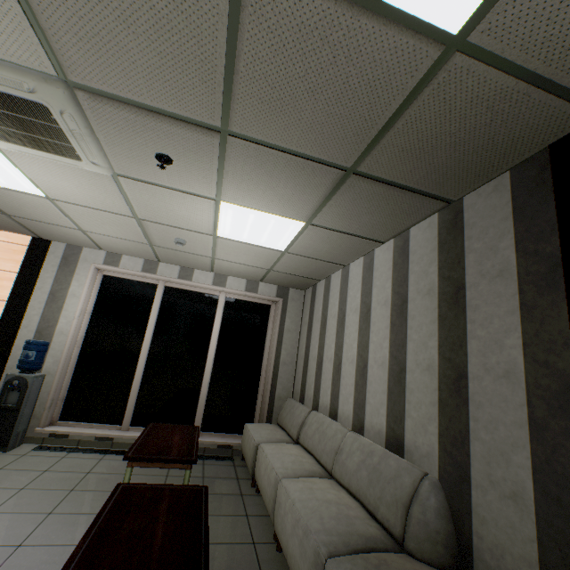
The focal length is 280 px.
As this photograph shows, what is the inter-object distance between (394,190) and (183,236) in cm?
292

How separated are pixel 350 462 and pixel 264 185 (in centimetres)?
288

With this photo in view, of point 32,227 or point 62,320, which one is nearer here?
point 32,227

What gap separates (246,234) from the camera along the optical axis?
373cm

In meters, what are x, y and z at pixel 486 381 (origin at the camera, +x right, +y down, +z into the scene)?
(1.34, 0.64, 1.90)

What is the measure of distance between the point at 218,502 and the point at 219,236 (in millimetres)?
3374

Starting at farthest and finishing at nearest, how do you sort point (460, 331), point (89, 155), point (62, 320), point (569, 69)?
point (62, 320) → point (89, 155) → point (460, 331) → point (569, 69)

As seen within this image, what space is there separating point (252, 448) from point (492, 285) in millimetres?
3801

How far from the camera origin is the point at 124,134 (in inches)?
86.8

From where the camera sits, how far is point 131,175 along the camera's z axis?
2.75m

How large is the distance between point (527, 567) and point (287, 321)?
15.5 ft

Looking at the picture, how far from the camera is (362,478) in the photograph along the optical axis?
2652 mm

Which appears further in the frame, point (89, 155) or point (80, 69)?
point (89, 155)

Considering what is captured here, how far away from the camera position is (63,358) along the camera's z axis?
4.81m

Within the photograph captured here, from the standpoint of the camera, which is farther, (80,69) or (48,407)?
(48,407)

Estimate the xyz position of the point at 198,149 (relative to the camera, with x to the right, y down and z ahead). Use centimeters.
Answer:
(-68, -107, 225)

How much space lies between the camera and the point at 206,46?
1479mm

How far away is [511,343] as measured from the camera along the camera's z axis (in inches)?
70.6

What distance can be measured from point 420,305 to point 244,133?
2094 mm

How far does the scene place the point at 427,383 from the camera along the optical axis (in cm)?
239

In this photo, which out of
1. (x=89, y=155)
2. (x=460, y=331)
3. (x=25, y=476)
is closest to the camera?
(x=460, y=331)

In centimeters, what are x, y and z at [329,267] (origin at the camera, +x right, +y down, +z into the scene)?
(72, -28, 453)

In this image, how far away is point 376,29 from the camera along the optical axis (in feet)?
4.28
